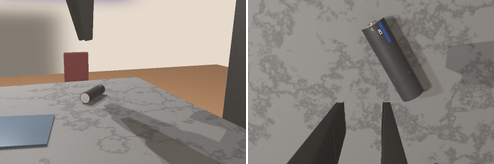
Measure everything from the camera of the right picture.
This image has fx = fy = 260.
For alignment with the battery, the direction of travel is right.
